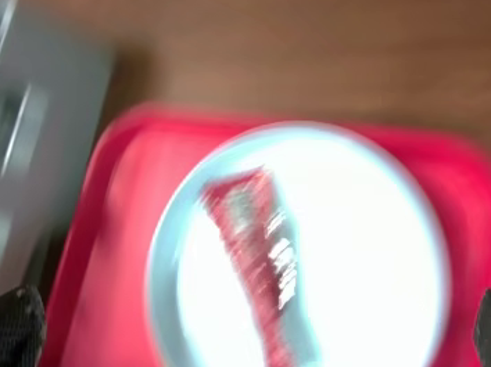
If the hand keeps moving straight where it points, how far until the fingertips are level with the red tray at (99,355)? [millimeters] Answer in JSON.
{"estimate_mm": 159}
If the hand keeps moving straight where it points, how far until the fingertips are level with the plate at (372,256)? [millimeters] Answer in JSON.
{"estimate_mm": 141}
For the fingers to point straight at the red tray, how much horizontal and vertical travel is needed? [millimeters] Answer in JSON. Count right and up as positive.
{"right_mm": -117, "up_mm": -203}
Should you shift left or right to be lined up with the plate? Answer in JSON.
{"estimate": "right"}
